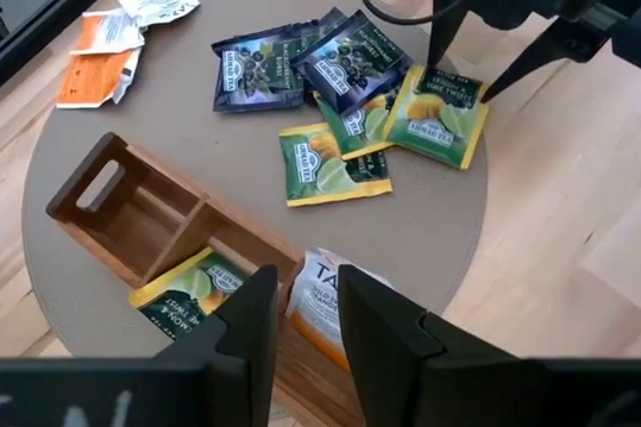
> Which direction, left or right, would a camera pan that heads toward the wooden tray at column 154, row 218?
Left
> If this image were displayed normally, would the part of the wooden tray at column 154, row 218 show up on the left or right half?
Left
